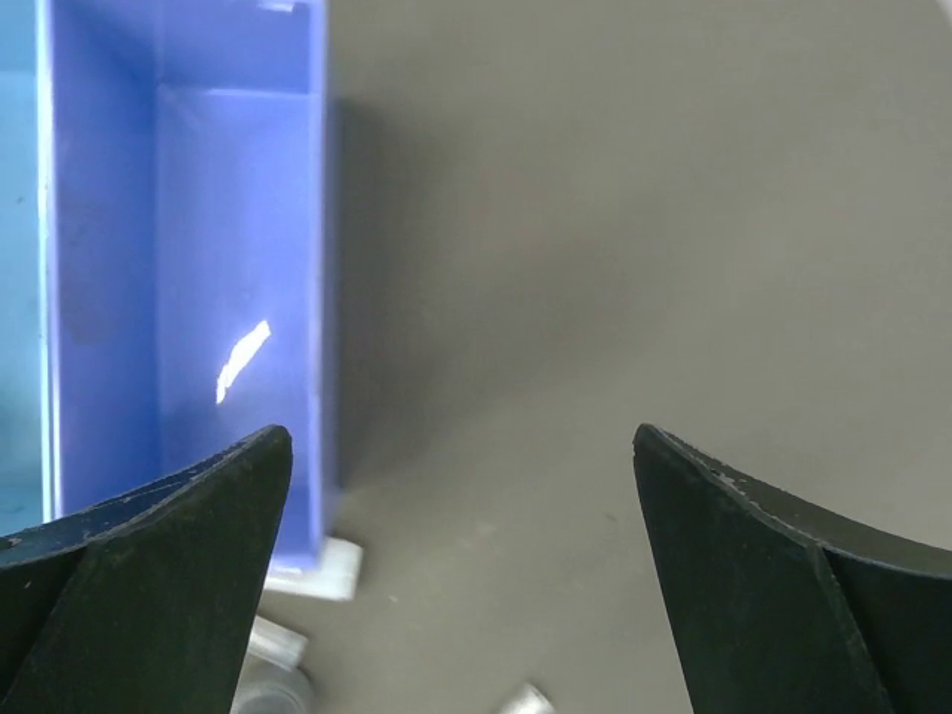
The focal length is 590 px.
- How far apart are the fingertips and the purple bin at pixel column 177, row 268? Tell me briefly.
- Something like 6.0 in.
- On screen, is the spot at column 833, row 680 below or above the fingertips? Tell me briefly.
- The spot at column 833, row 680 appears below the fingertips in the picture.
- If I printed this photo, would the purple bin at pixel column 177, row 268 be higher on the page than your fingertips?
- Yes.
